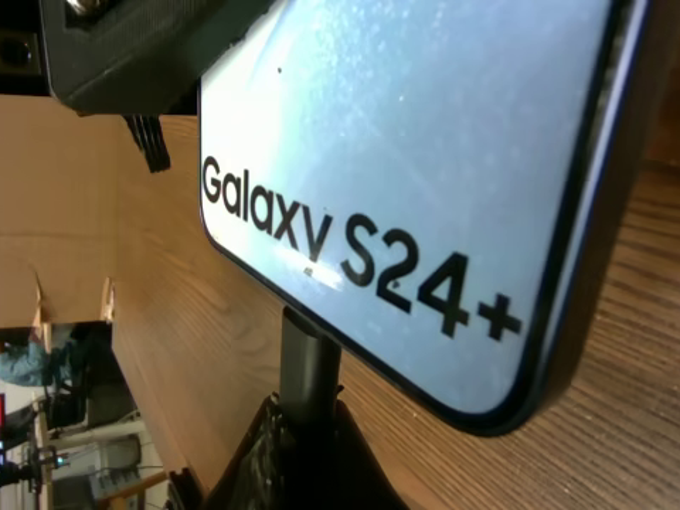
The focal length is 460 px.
The range from the camera to the spot at (465, 448) is 190 millimetres.
The distance between the lens and the spot at (330, 335) is 65 millimetres.
The spot at (47, 183) and the spot at (517, 21) differ in depth, and the closer of them is the spot at (517, 21).
As for the spot at (67, 159) and the spot at (78, 92), the farther away is the spot at (67, 159).
The spot at (679, 216) sits 132 millimetres from the camera.
The segment joining the spot at (67, 159) and the spot at (679, 216) has a length of 748 millimetres.
